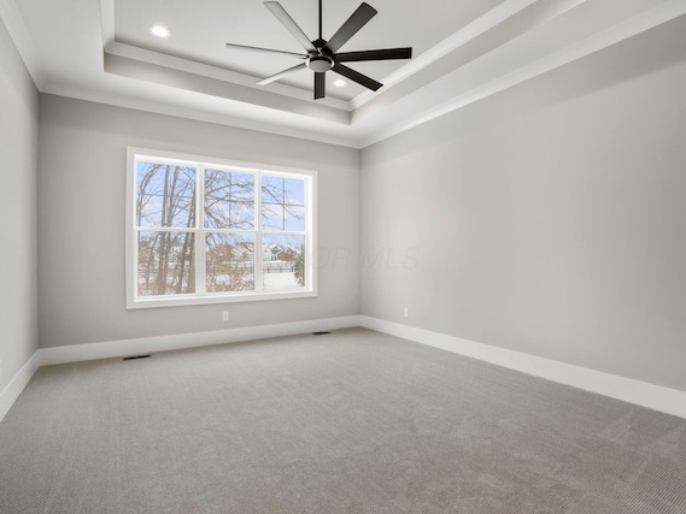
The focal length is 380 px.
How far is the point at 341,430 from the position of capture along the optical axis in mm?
2447

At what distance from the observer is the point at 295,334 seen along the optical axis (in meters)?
5.30

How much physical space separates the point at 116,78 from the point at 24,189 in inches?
53.6

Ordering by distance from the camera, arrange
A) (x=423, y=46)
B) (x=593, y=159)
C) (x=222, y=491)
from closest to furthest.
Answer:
1. (x=222, y=491)
2. (x=593, y=159)
3. (x=423, y=46)

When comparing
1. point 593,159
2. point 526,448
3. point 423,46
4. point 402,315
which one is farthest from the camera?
point 402,315

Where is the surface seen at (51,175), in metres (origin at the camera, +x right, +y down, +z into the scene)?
(-2.96, -0.83, 3.85)

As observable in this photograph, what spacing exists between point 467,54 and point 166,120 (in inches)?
132

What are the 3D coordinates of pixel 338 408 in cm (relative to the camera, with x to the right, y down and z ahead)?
(-4, 111, 279)

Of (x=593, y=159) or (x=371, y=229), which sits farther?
(x=371, y=229)

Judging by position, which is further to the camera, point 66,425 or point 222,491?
point 66,425

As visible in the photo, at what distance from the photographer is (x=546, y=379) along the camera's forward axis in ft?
11.2

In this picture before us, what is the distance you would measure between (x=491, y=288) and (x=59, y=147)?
15.4ft

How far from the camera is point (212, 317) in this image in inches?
187

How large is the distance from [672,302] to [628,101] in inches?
60.7

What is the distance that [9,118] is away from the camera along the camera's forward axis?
2.84 m

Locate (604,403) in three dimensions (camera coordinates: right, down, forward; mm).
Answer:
(1960, 1102, 2853)

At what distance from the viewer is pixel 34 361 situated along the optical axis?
3610 millimetres

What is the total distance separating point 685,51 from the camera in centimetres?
263

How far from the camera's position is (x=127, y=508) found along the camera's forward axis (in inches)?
66.3

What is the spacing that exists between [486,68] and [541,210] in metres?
1.43

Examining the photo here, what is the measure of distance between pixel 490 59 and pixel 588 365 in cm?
277

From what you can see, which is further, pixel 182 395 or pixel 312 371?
pixel 312 371

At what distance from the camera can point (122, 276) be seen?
4.20m
